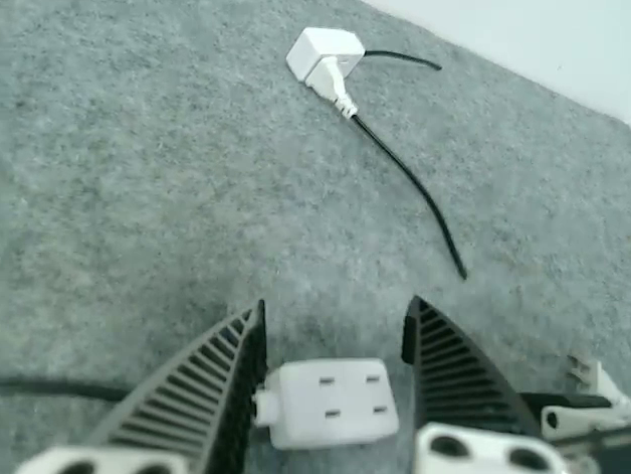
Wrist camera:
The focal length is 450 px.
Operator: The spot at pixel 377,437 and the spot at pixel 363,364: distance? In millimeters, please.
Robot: roughly 28 millimeters
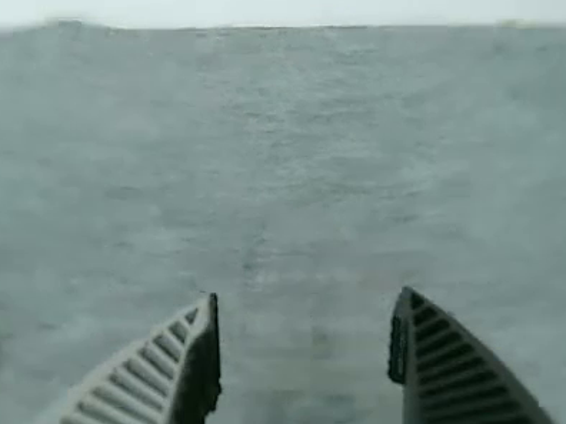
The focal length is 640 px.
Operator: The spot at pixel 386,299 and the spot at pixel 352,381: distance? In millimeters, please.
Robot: roughly 43 millimeters
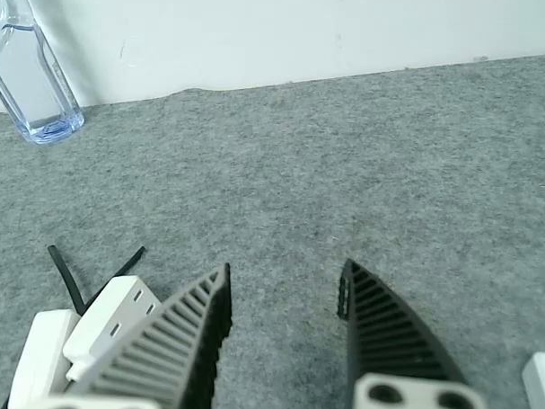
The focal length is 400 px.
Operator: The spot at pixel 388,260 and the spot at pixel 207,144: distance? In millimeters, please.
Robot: roughly 194 millimeters
